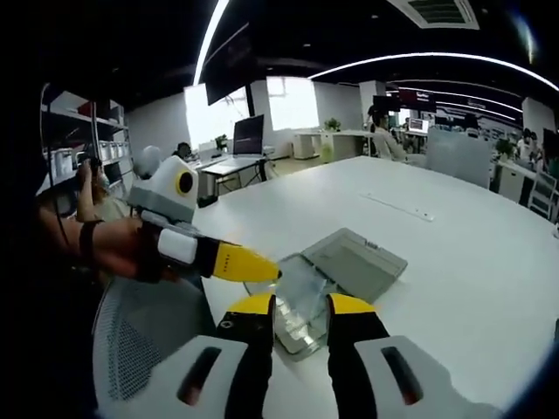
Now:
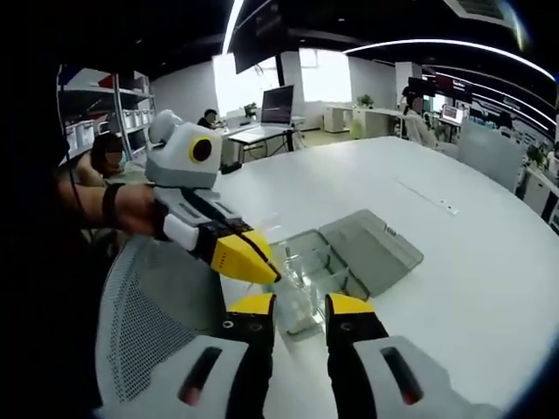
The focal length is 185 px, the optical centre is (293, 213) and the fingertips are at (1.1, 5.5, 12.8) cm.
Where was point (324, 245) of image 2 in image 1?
[309, 267]
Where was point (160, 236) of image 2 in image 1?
[144, 274]
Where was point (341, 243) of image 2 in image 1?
[325, 263]
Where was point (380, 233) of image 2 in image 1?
[361, 248]
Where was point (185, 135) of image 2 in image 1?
[171, 168]
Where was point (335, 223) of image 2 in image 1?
[317, 245]
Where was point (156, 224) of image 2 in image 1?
[141, 259]
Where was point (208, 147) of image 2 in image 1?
[190, 180]
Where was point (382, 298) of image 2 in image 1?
[375, 305]
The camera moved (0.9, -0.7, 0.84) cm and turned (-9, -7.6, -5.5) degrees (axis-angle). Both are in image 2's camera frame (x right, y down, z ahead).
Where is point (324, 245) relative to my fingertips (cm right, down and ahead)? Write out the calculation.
Match in image 1: (309, 267)
Lens distortion: small
Without the rotation = (309, 267) rotated by (9, 7.6, 5.5) degrees = (329, 240)
Parallax in x = 329 − 324 = 5 px, too small to triangulate
Depth by eye ≈ 31.2 cm
Right of the camera ≈ 5.3 cm
Down from the camera ≈ 5.6 cm
Offset = (right, down, depth) − fingertips = (5.3, 5.6, 31.2) − (1.1, 5.5, 12.8) = (4.2, 0.1, 18.4) cm
Between the fingers? no
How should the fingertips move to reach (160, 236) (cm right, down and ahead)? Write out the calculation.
Match in image 1: (144, 274)
Lens distortion: too large to triangulate
Depth by eye ≈ 16.4 cm
Right of the camera ≈ -14.8 cm
Down from the camera ≈ 2.6 cm
Offset = (right, down, depth) − fingertips = (-14.8, 2.6, 16.4) − (1.1, 5.5, 12.8) = (-15.9, -2.9, 3.6) cm
Between the fingers? no
